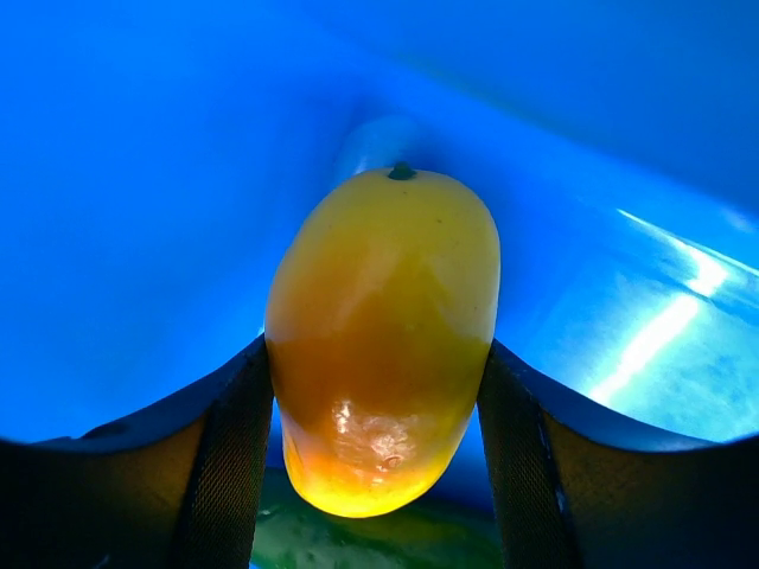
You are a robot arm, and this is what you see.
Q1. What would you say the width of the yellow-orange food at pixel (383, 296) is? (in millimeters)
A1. Something like 61 millimeters.

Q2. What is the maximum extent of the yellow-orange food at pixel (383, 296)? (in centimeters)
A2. About 10.1 centimeters.

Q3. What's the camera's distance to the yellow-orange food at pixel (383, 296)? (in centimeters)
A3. About 11.2 centimeters.

